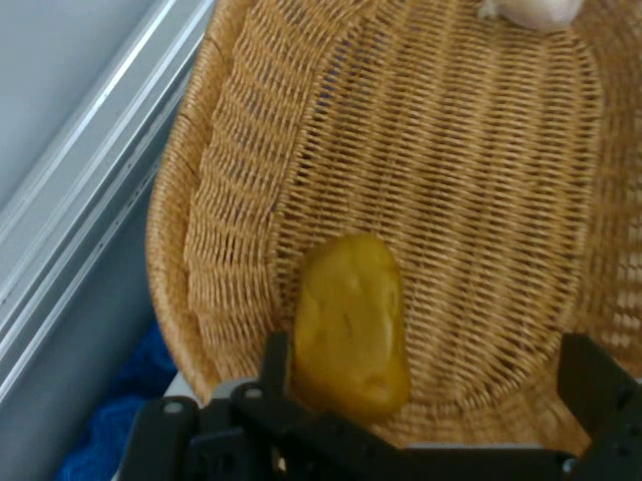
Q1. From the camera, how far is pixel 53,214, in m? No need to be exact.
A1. 0.45 m.

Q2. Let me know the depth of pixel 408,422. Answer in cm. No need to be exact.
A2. 31 cm.

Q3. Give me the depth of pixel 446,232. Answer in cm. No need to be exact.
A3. 34 cm.

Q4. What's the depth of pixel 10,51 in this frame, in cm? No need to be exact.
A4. 42 cm.

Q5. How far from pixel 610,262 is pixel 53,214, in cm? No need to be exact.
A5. 38 cm.

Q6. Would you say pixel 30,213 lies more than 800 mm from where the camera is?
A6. No.

